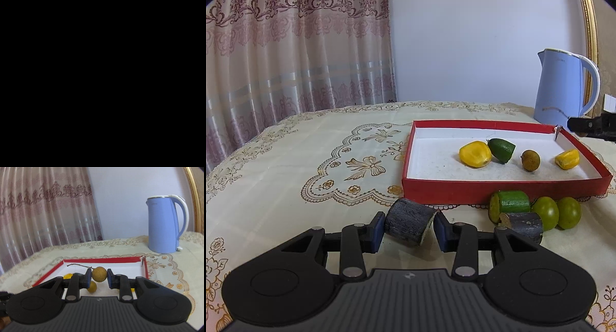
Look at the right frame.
Quick one: depth of the green cut chunk at <509, 205> in centimetres? Just the number.

15.9

Quick one: depth of the counter at <282, 178> in centimetres? Just the number.

26.6

Quick one: depth of pixel <394, 318> in centimetres? Just the number.

4.0

